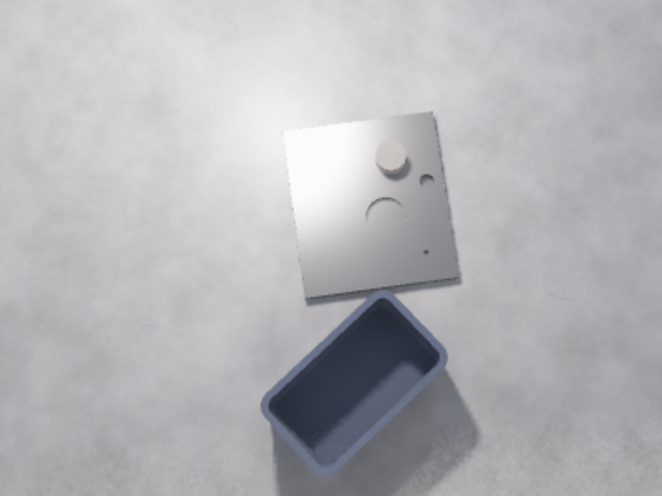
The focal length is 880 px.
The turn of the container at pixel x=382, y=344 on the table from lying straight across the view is 43°.
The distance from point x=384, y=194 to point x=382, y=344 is 14.3 cm.
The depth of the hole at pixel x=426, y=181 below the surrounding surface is 0.8 cm.
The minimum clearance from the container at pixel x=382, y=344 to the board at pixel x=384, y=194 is 1.1 cm.
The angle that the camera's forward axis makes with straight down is 11°.
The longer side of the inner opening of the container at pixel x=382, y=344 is 14.0 cm.
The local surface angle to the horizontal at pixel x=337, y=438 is 0°.
